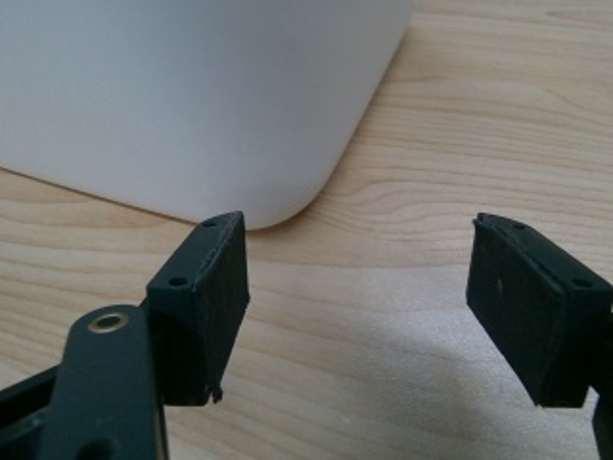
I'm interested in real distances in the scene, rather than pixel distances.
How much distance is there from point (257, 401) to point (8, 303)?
0.11 meters

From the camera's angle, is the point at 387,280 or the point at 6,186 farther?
the point at 6,186

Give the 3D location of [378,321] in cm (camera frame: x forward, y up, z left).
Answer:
(13.4, -2.9, -2.3)

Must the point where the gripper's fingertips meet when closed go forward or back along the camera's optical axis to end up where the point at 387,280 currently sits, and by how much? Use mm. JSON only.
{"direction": "forward", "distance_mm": 29}

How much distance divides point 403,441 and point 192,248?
7.9 centimetres

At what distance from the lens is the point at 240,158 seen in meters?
0.13

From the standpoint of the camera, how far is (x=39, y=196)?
195mm

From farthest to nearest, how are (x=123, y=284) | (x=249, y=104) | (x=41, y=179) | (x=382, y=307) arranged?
1. (x=41, y=179)
2. (x=123, y=284)
3. (x=382, y=307)
4. (x=249, y=104)

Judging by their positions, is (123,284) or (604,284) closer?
(604,284)

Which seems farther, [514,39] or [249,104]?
[514,39]

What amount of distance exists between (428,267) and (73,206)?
0.15m

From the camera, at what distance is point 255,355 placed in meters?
0.14

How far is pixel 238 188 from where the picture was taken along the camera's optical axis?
13.5 centimetres

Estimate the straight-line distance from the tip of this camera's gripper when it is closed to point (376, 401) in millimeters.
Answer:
45

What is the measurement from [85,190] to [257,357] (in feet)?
0.33

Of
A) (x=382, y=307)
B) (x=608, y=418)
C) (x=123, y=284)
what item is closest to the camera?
(x=608, y=418)

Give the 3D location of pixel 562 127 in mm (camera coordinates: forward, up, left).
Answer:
(166, 42, -105)

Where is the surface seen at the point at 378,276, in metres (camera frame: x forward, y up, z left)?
(0.143, -0.016, -0.025)

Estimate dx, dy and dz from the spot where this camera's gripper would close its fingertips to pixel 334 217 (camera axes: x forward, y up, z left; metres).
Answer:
(0.049, 0.011, 0.003)

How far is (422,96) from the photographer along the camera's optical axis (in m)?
0.19

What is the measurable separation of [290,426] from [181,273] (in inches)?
2.76

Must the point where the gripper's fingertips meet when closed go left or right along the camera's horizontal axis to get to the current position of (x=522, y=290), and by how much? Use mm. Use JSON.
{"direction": "right", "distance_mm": 27}

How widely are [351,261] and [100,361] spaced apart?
3.93 inches

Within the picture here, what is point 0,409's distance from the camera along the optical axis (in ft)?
0.21

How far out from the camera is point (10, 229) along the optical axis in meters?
0.19

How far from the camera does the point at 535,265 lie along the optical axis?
74 mm

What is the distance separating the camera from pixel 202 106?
110 mm
